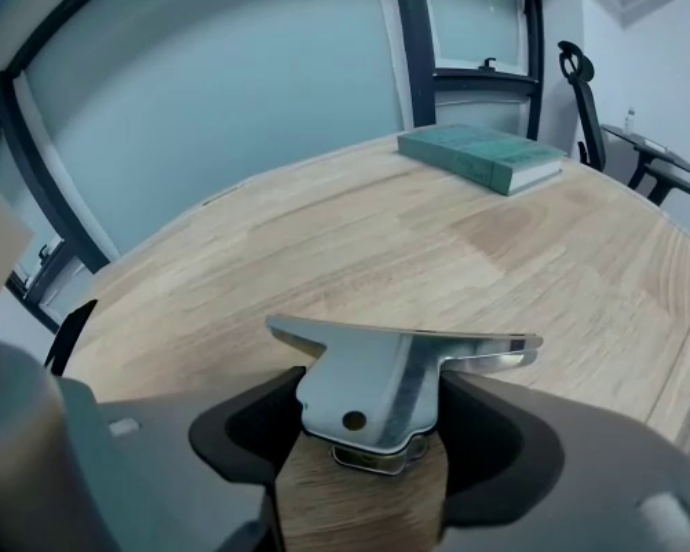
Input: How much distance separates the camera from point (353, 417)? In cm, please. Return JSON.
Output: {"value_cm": 6.8}
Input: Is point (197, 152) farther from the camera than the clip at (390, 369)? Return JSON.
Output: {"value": true}
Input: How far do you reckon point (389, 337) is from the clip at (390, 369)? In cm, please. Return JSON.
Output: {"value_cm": 1.4}
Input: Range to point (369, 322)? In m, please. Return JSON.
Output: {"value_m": 0.135}
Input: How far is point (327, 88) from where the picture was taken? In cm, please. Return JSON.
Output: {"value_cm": 61.9}
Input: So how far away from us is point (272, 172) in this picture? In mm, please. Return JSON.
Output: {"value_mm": 482}
